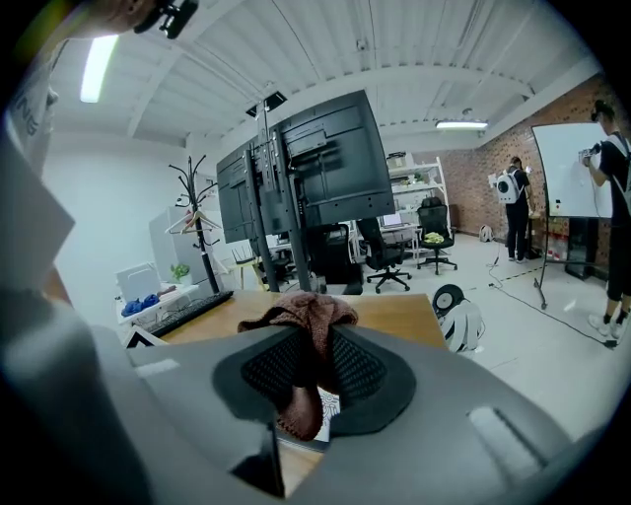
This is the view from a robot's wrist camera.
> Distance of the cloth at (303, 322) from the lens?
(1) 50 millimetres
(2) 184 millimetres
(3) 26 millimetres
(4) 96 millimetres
(4)
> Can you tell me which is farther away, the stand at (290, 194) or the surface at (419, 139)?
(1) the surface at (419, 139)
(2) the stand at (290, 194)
(1)
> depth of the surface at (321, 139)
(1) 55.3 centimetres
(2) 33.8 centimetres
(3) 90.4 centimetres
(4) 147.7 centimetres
(1)
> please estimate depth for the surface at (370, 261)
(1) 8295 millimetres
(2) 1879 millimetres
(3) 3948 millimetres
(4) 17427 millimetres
(2)
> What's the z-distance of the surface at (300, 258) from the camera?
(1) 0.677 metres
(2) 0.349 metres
(1)
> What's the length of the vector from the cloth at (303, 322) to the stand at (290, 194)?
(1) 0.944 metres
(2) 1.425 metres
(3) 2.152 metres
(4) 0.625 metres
(4)
